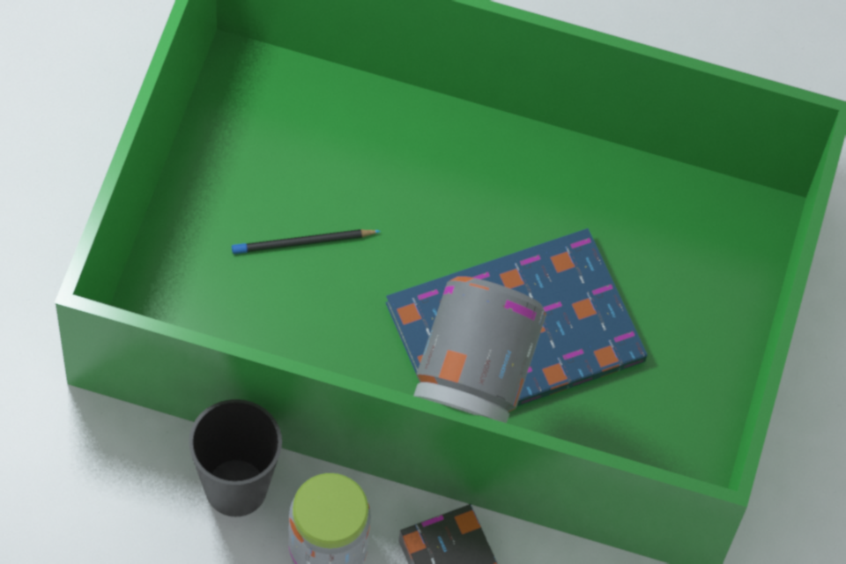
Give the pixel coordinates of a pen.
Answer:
(301, 241)

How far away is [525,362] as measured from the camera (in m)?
2.37

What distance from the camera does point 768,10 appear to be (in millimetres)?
2734

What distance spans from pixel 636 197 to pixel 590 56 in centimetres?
16.5

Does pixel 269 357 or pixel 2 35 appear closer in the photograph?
pixel 269 357

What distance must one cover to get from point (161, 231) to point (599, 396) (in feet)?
1.40

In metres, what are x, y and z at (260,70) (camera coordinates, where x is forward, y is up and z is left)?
(2.670, 0.199, 0.153)

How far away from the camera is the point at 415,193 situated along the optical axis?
2.62m

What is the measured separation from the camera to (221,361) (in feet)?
7.80

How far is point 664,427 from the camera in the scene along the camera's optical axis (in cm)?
253.3

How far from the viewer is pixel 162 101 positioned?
8.283ft

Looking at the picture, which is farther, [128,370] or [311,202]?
[311,202]

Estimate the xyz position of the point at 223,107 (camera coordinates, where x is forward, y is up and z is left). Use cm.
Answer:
(265.1, 16.3, 18.7)

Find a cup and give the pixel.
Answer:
(235, 455)

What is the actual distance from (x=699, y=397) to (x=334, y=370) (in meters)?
0.33

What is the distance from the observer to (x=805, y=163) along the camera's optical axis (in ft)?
8.49

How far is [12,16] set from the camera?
8.810 ft

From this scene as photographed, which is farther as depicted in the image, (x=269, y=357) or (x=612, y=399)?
(x=612, y=399)

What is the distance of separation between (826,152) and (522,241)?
29.4 cm
